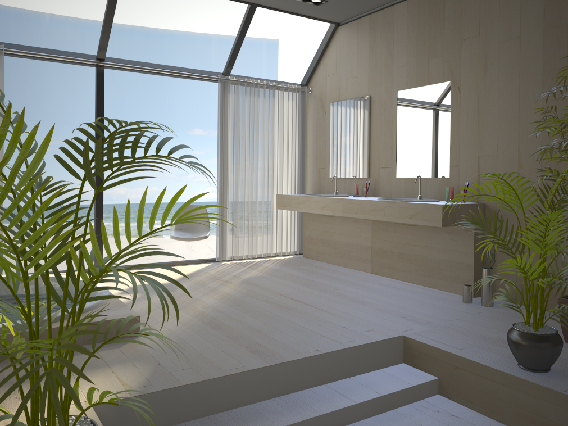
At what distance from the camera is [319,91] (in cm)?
597

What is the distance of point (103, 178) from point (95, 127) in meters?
0.24

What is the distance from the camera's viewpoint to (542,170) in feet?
10.3

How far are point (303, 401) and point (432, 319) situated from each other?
131 cm

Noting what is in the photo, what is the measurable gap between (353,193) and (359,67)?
4.51ft

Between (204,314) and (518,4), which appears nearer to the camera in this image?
(204,314)

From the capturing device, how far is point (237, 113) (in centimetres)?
560

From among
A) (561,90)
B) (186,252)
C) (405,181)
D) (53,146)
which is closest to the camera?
(561,90)

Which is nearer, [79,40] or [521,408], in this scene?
[521,408]

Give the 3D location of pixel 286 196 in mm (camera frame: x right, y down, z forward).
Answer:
(32, -184, 5669)

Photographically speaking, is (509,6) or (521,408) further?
(509,6)

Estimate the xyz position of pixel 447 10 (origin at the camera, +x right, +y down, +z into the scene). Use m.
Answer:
(1.47, -1.81, 4.36)

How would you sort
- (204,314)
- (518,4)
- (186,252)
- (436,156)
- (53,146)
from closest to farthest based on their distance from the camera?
1. (204,314)
2. (518,4)
3. (436,156)
4. (53,146)
5. (186,252)

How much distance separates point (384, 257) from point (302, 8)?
8.90 ft

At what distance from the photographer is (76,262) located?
1.38 m

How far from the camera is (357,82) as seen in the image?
5396 mm

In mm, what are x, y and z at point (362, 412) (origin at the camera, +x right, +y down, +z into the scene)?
(400, 1013, 2591)

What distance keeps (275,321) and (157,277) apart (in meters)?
1.81

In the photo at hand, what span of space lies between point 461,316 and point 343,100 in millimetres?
2887

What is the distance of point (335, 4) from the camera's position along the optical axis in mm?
5001

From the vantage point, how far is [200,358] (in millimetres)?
2679

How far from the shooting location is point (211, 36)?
15504mm

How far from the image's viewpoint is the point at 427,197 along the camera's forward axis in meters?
4.63
